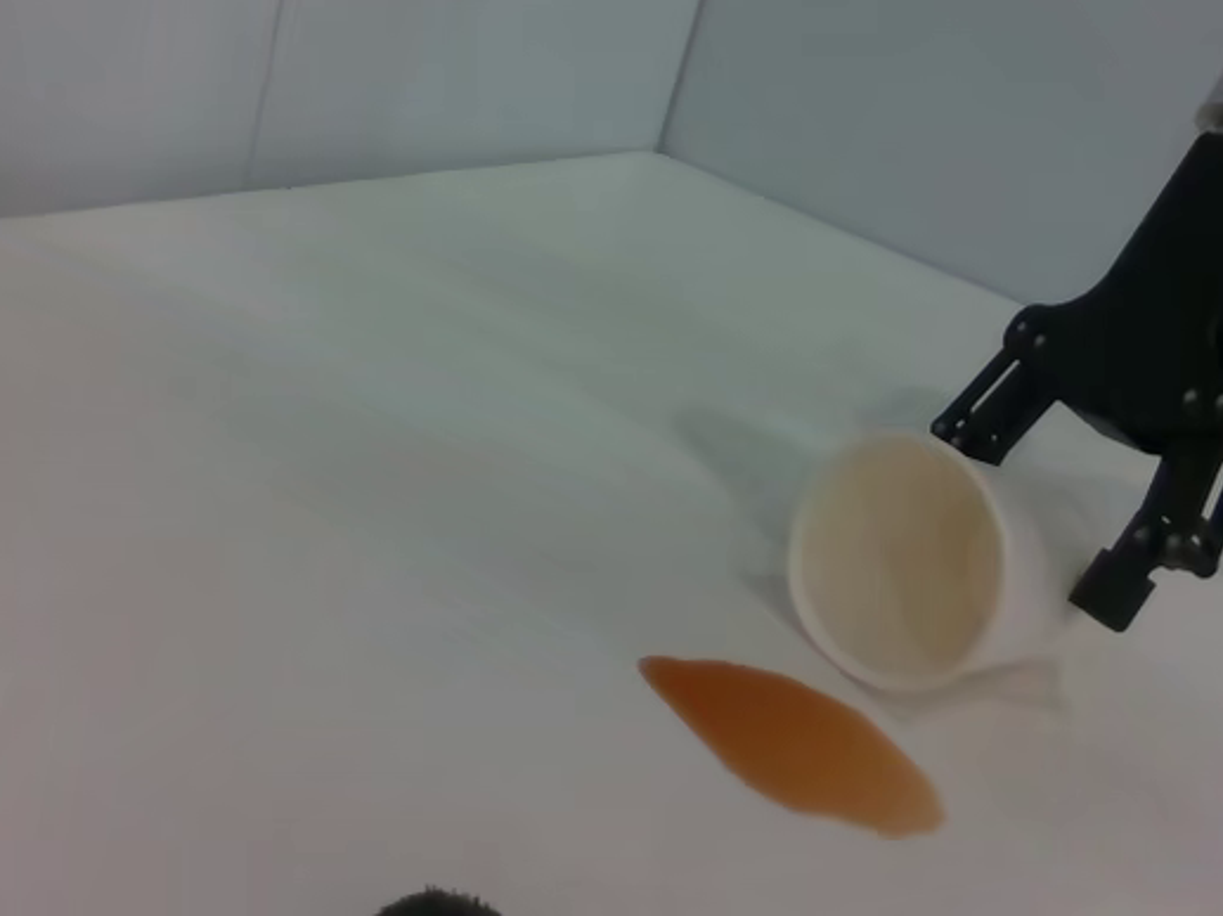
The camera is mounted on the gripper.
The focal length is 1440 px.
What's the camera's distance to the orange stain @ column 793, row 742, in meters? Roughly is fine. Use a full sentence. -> Along the camera's viewing axis, the orange stain @ column 793, row 742 is 0.37 m out.
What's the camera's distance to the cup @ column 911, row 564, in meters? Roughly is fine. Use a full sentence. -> Along the camera's viewing axis, the cup @ column 911, row 564 is 0.43 m out.
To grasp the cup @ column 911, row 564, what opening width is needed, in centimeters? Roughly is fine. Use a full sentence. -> The real width of the cup @ column 911, row 564 is roughly 8 cm.
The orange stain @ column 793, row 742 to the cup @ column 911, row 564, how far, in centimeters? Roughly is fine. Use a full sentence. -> As the crow flies, the orange stain @ column 793, row 742 to the cup @ column 911, row 564 is 8 cm.
